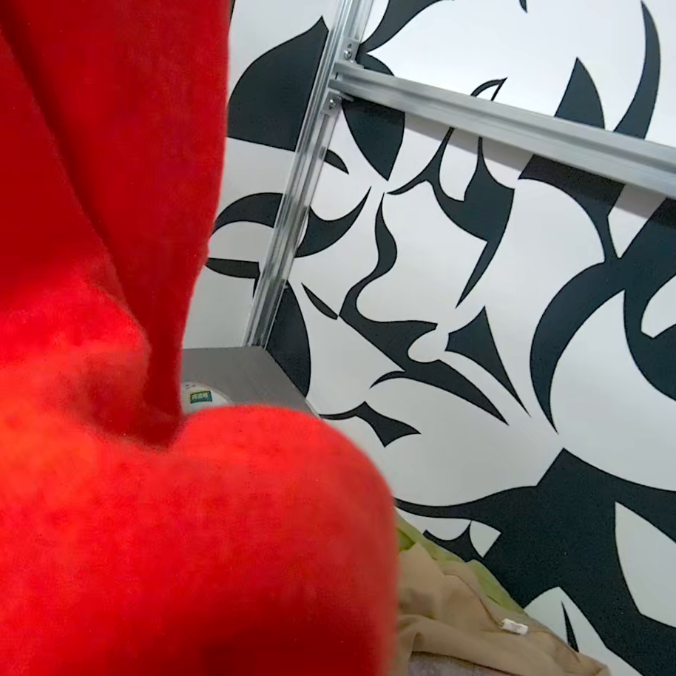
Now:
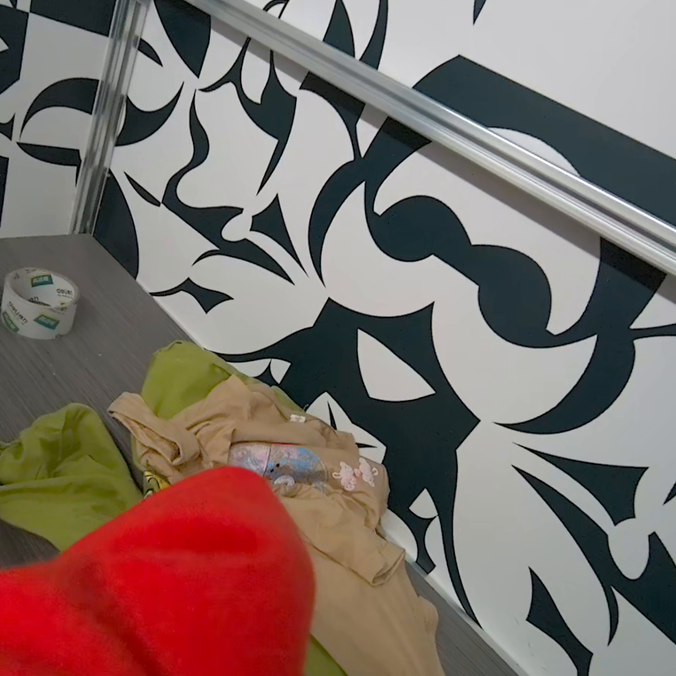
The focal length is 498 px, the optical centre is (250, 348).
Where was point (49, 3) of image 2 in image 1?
[240, 125]
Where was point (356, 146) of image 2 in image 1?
[609, 243]
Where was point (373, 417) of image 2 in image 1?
[648, 649]
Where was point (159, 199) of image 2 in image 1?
[336, 311]
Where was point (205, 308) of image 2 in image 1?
[384, 440]
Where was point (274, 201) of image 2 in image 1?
[480, 315]
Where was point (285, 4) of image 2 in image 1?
[500, 84]
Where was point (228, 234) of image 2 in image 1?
[416, 354]
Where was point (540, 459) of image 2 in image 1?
out of view
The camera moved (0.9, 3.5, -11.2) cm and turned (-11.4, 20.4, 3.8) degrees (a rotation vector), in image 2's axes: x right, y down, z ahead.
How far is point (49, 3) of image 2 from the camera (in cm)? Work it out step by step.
In image 1: (240, 125)
Lens distortion: small, but non-square pixels can throw off triangulation
Depth ≈ 68.8 cm
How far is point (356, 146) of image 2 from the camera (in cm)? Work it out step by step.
In image 1: (609, 243)
Lens distortion: small, but non-square pixels can throw off triangulation
Depth ≈ 59.7 cm
